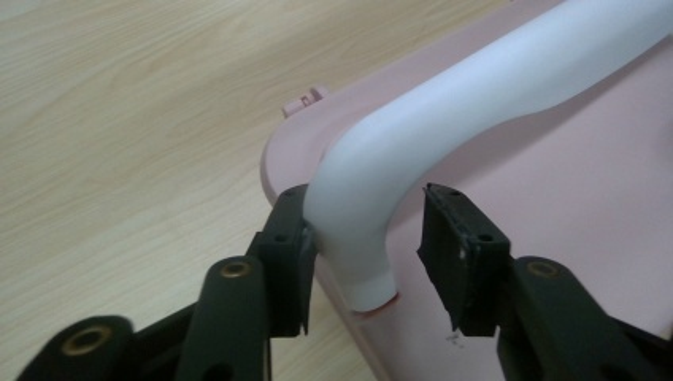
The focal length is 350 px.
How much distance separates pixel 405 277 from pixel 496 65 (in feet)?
0.236

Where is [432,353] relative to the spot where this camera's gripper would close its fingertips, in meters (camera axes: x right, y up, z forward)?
(0.026, -0.053, 0.015)

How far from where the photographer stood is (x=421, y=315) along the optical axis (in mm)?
122

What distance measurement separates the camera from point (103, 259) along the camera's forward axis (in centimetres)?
25.4

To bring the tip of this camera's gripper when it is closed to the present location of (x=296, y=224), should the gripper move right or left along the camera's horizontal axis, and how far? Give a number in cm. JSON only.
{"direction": "left", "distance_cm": 1.9}

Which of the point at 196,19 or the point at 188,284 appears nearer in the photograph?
the point at 188,284

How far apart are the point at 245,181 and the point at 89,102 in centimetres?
14.2

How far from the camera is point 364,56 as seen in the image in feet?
1.037

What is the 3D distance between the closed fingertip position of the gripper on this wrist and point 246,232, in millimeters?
178

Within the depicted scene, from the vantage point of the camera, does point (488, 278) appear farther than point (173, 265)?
No

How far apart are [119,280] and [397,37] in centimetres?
31.1

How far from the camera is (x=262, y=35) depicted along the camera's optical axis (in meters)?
0.308

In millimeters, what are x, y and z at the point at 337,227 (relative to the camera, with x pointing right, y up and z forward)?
(0, -9, 87)

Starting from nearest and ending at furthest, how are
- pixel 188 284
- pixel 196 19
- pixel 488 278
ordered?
pixel 488 278
pixel 188 284
pixel 196 19

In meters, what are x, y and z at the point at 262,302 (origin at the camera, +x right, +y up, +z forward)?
(-0.013, -0.020, 0.062)

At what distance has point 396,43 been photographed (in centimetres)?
32.3

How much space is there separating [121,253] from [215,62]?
0.173m

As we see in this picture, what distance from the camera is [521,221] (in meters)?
0.143

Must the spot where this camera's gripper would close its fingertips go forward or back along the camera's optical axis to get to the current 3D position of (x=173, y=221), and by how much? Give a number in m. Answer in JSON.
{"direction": "forward", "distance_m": 0.153}

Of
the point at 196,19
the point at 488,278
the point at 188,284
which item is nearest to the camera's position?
the point at 488,278

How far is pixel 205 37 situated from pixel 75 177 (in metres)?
0.156

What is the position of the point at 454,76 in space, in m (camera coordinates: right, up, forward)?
(0.029, 0.028, 0.085)

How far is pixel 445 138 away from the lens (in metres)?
0.084

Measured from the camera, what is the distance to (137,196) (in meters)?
0.267

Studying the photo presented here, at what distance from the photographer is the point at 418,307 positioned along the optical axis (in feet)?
0.395

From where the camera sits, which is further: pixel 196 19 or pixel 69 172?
pixel 196 19

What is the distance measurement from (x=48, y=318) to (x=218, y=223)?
0.132 meters
